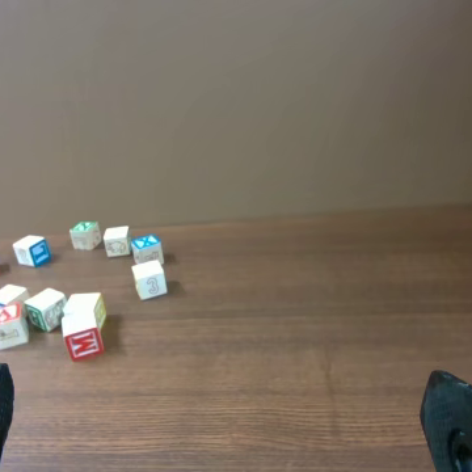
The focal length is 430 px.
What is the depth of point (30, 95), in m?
0.565
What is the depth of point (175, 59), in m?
0.540
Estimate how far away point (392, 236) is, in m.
0.540
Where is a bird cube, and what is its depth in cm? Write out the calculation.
Pixel: (7, 316)
Opposite edges: (2, 306), (13, 346)
Size in the image = √((13 − 2)² + (346 − 306)²) = 41 px
Actual size ≈ 4.0 cm
Distance = focal length × actual size ÷ size in the image = 430 × 4.0 ÷ 41 = 42.0 cm
